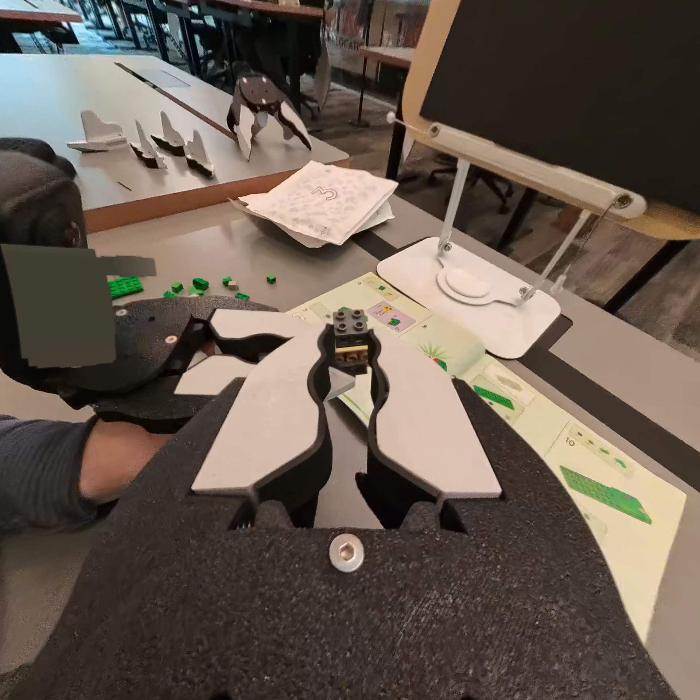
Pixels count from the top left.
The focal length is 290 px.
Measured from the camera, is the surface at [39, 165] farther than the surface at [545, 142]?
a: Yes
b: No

b

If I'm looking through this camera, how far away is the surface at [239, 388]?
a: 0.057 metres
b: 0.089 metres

b

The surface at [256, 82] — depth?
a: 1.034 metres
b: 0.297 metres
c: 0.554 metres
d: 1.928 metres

c

